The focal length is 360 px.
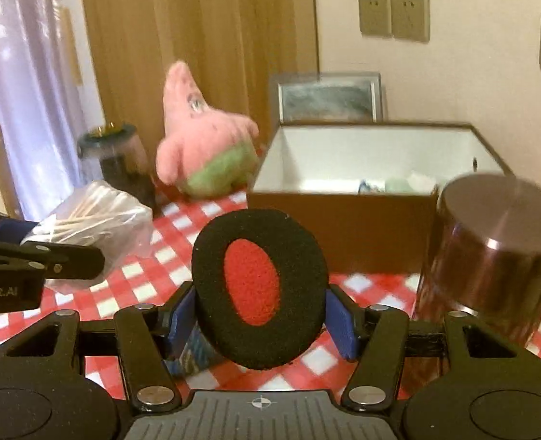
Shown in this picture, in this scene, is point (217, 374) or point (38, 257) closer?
point (38, 257)

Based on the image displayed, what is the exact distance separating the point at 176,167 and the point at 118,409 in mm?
530

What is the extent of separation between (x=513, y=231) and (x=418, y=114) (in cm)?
51.7

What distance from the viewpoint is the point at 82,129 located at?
1246 millimetres

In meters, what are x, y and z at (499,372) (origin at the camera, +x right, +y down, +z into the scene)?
(0.050, 0.034, 0.063)

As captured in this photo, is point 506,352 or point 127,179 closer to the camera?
point 506,352

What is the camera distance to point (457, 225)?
0.200 meters

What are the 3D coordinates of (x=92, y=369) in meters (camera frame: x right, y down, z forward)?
(-0.194, 0.168, 0.340)

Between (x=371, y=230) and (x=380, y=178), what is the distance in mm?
252

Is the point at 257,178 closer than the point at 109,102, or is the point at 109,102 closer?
the point at 257,178

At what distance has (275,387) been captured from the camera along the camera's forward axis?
0.324 metres

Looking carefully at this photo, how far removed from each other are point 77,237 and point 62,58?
131.0 centimetres

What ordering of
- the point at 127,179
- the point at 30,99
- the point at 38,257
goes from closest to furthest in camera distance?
the point at 38,257 < the point at 127,179 < the point at 30,99

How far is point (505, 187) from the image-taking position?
223mm

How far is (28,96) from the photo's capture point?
108.1 cm

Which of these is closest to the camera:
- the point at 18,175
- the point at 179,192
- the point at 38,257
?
the point at 38,257

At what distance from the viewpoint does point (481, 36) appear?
1.485 ft

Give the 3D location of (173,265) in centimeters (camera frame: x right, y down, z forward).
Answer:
(-13.5, 6.4, 48.8)

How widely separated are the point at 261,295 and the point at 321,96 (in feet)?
1.926

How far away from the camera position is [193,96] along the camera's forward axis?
0.610 metres

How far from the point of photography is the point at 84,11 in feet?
1.559

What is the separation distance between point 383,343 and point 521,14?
562 millimetres

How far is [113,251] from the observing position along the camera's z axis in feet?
0.596
